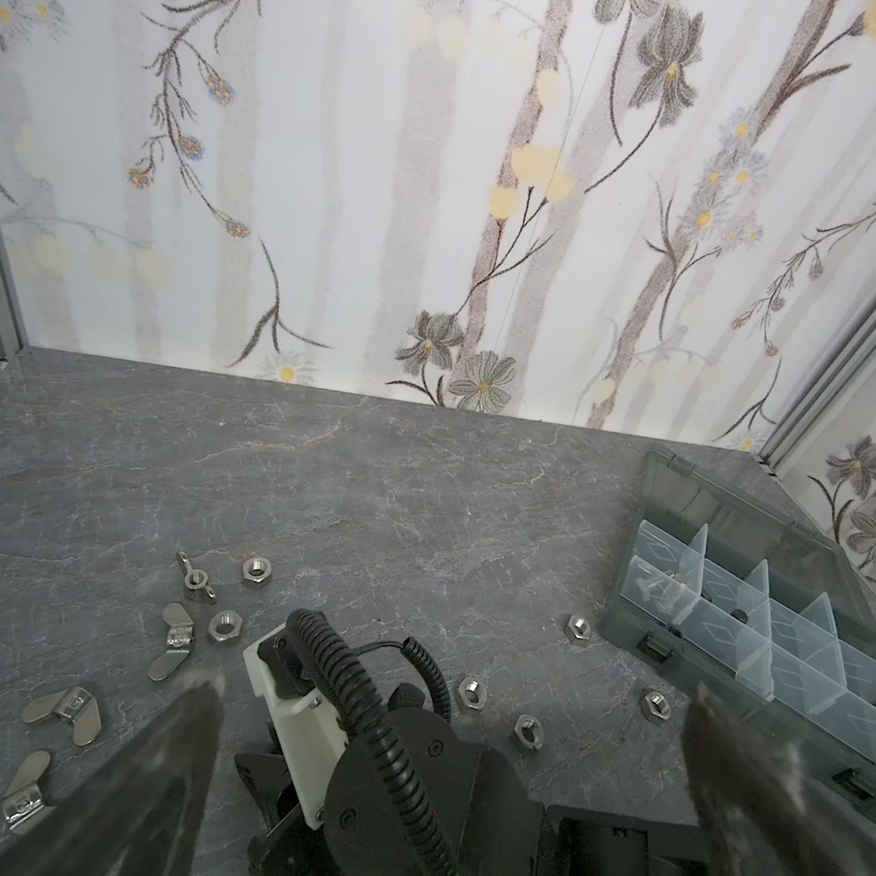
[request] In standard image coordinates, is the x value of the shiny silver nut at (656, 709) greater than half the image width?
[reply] yes
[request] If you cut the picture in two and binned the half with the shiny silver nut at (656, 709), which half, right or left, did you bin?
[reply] right
